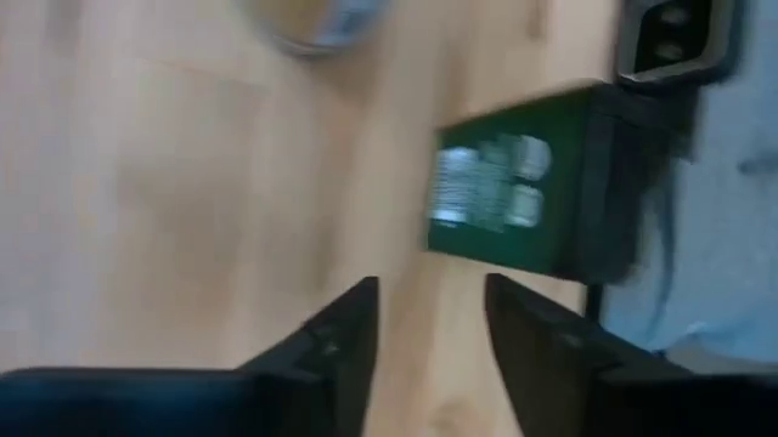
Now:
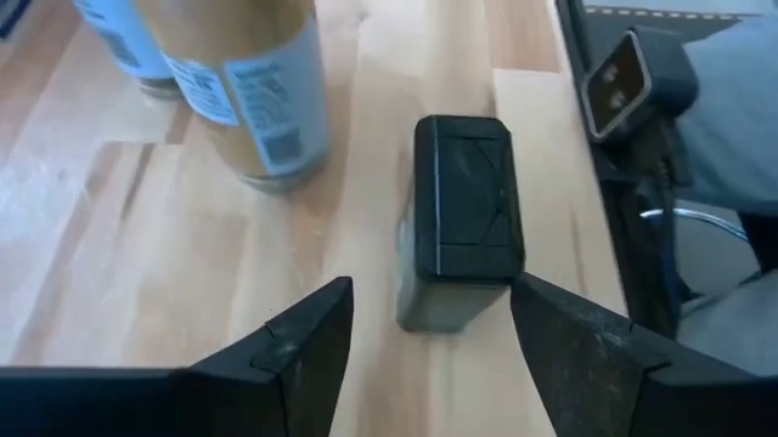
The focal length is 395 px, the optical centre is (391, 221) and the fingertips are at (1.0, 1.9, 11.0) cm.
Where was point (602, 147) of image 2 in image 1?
[630, 89]
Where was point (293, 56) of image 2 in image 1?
out of view
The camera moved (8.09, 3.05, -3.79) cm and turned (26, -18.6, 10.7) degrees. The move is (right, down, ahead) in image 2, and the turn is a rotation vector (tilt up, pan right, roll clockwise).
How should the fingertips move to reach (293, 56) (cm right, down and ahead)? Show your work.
Match in image 1: out of view, so can't triangulate
Depth by eye ≈ 14.0 cm
Right of the camera = (x − centre x) × depth ÷ focal length = (293 − 391) × 14.0 ÷ 395 = -3.5 cm
Down from the camera = (y − centre y) × depth ÷ focal length = (56 − 221) × 14.0 ÷ 395 = -5.8 cm
Offset = (right, down, depth) − fingertips = (-3.5, -5.8, 14.0) − (1.0, 1.9, 11.0) = (-4.5, -7.7, 3.0) cm
Would closing now pinch that exact spot? no
